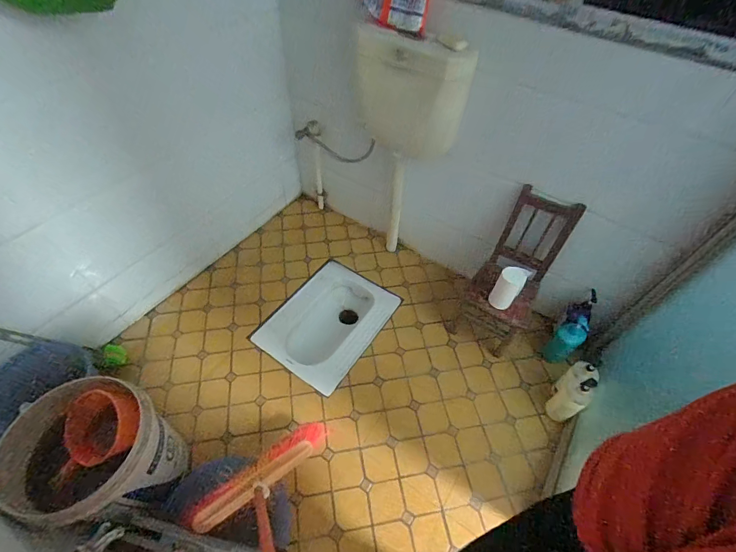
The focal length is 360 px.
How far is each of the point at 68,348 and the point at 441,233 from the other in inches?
57.66

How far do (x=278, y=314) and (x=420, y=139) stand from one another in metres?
0.926

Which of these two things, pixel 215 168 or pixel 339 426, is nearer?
pixel 339 426

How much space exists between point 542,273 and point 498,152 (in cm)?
49.5

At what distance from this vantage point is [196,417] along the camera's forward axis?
4.125 feet

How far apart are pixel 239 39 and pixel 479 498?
5.726ft

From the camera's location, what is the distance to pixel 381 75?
1191mm

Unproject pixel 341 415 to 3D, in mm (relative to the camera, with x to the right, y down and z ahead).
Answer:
(-94, 494, 1274)

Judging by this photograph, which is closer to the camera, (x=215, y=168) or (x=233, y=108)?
(x=233, y=108)

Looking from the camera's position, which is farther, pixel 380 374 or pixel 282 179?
pixel 282 179

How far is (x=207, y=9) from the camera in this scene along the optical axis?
1.261 meters

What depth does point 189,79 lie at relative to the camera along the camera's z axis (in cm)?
134.9

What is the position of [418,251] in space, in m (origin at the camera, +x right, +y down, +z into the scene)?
(0.238, -0.117, 1.708)

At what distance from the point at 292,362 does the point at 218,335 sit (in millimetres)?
328

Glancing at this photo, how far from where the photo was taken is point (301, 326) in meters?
1.593

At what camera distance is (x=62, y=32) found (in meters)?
1.128

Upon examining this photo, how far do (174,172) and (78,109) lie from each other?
40.4 centimetres

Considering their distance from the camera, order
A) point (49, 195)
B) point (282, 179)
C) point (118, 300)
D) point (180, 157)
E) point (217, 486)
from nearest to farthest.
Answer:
point (217, 486)
point (49, 195)
point (118, 300)
point (180, 157)
point (282, 179)

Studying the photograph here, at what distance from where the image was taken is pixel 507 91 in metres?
1.020

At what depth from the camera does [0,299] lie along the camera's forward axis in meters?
1.135

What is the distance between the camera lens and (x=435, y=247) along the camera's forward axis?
1.680m

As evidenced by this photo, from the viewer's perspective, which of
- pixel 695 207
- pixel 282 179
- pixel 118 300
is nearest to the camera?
pixel 695 207

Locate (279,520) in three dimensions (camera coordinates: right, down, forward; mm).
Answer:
(-255, 705, 1040)
